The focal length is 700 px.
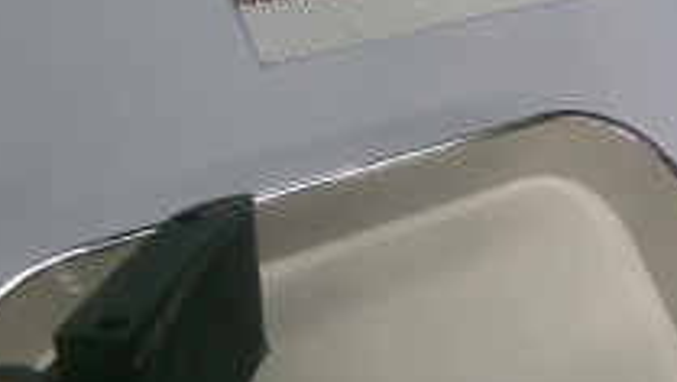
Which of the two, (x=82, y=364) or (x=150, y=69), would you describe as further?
(x=150, y=69)

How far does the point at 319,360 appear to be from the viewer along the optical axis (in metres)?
0.140

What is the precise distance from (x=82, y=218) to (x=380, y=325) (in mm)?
61

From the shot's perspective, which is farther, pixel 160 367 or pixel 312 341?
pixel 312 341

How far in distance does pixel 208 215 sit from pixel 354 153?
0.068 metres

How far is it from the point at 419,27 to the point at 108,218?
0.085 metres

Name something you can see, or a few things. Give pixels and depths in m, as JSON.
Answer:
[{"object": "tray", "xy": [503, 354], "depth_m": 0.149}]

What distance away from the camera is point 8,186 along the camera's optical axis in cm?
13.8

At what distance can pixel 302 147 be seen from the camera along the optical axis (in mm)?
155

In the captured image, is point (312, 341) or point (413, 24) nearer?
point (312, 341)

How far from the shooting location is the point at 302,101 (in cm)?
15.9

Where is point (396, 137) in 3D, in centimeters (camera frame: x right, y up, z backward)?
(1.4, 1.2, -16.2)

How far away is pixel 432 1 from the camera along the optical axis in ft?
0.579

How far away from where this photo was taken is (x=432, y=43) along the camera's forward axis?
17.3 cm

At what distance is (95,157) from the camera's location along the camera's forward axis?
5.65 inches

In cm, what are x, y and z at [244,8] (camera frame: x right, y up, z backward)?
(-2.1, 4.1, -16.2)

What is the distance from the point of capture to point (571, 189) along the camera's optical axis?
6.35 inches
